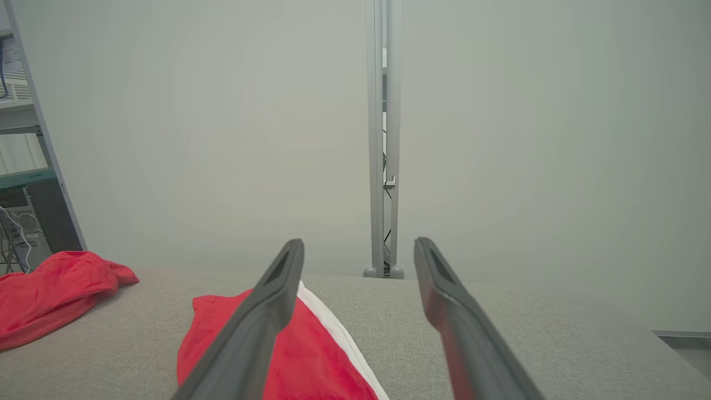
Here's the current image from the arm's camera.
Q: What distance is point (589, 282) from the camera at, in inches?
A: 26 in
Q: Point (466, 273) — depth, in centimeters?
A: 72 cm
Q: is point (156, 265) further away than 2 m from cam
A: no
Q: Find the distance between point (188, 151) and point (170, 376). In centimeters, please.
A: 64 cm
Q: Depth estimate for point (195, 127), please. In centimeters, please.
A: 71 cm
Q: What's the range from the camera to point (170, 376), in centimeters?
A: 27 cm
